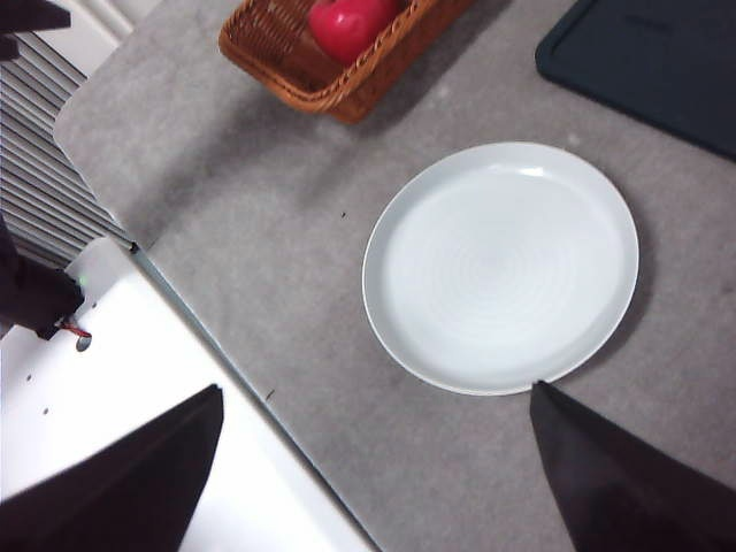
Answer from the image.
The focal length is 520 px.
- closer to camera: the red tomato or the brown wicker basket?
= red tomato
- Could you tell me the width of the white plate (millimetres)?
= 184
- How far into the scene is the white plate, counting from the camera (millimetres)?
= 366
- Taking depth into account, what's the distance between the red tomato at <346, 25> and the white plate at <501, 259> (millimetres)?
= 240
